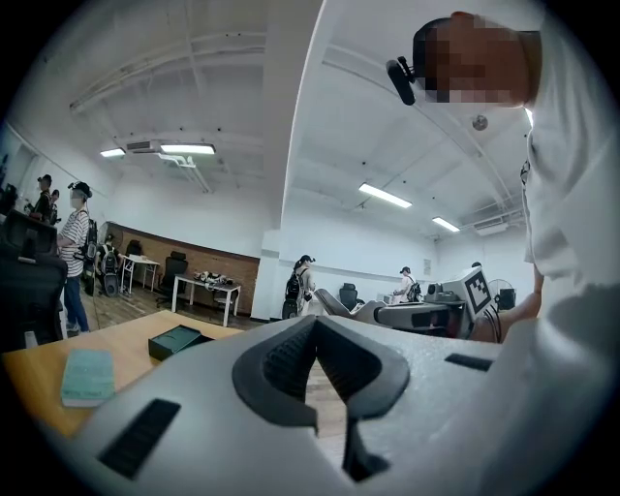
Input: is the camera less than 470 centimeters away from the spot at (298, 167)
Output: yes
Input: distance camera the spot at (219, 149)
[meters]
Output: 2.367 meters
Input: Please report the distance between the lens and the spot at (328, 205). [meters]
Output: 3.845 meters
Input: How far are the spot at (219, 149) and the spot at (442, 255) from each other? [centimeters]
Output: 735.8 centimeters
